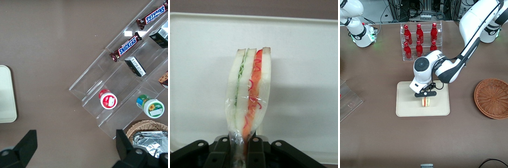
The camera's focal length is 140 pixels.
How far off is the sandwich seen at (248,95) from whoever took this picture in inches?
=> 5.1
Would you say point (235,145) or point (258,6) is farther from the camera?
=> point (258,6)
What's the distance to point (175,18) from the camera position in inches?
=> 9.5
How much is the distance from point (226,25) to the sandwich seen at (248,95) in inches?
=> 6.5
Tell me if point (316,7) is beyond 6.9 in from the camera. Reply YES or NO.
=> YES
